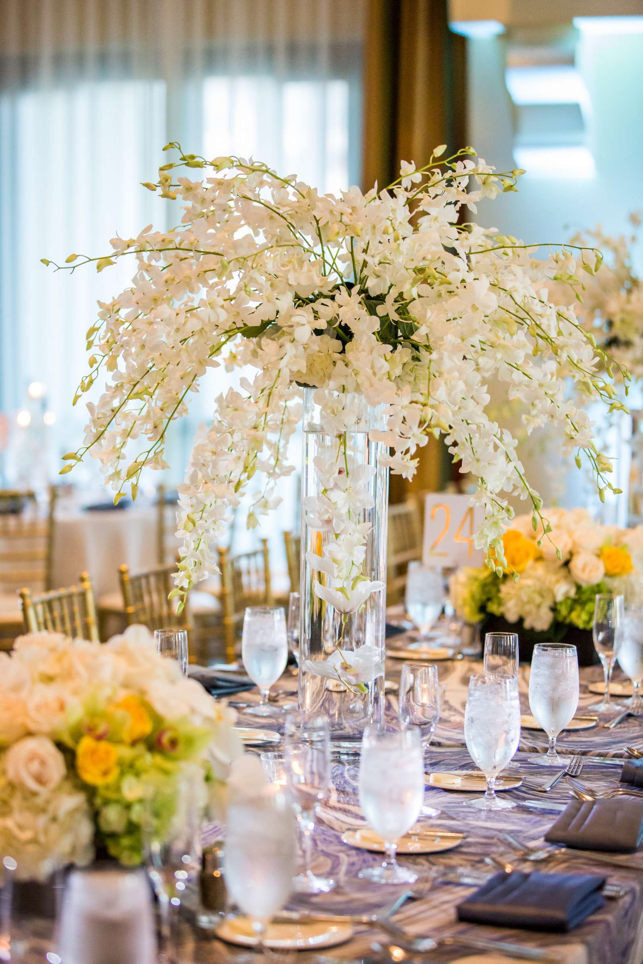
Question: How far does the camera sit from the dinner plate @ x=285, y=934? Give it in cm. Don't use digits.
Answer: two hundred three centimetres

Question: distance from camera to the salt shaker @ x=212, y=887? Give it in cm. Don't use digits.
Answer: two hundred ten centimetres

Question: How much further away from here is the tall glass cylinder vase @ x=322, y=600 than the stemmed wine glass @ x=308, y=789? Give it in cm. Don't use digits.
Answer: fifty-seven centimetres

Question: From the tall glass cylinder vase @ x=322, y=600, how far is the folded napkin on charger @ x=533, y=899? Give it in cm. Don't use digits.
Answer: seventy-five centimetres

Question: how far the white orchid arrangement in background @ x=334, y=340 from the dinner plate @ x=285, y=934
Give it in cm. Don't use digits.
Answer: ninety-four centimetres

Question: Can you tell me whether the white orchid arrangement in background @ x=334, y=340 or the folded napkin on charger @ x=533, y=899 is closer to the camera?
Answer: the folded napkin on charger

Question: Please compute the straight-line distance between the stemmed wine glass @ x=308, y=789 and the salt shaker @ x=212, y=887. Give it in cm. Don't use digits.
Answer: seventeen centimetres

